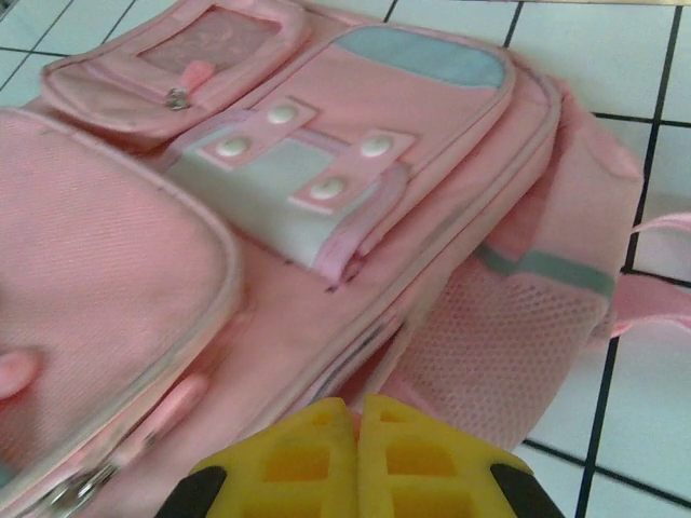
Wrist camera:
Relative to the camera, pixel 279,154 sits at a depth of 212 millimetres.
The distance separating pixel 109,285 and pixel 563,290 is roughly 180 millimetres.
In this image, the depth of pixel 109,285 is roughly 165 millimetres.
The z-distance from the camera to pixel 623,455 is 190 millimetres.
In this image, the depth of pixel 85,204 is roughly 188 millimetres.
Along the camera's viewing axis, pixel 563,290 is 171 millimetres out.
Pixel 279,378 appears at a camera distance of 144 millimetres.
